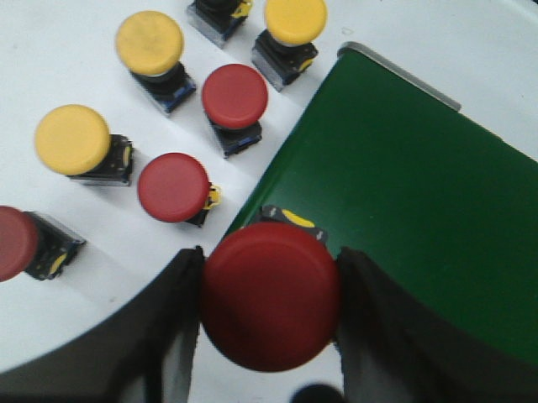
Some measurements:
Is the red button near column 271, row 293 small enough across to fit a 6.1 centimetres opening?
yes
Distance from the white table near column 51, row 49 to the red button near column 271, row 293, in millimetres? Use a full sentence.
Between the red button near column 271, row 293 and the white table near column 51, row 49, the distance is 280 millimetres.
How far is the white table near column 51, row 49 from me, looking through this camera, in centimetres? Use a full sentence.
In camera coordinates, the white table near column 51, row 49 has a depth of 30.3 centimetres.
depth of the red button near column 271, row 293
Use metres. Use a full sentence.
The red button near column 271, row 293 sits 0.110 metres from the camera.
